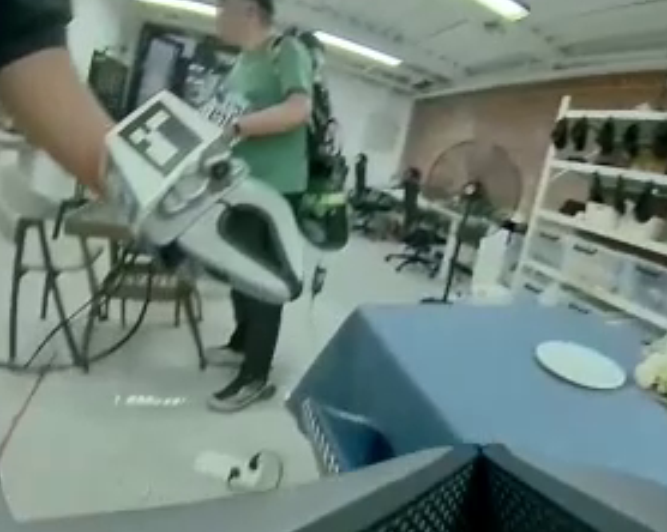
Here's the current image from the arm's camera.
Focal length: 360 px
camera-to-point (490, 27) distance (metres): 2.67
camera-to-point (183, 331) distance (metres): 2.20
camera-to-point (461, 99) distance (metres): 5.01
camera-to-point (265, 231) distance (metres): 0.37
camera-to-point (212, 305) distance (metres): 2.63
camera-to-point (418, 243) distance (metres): 4.10
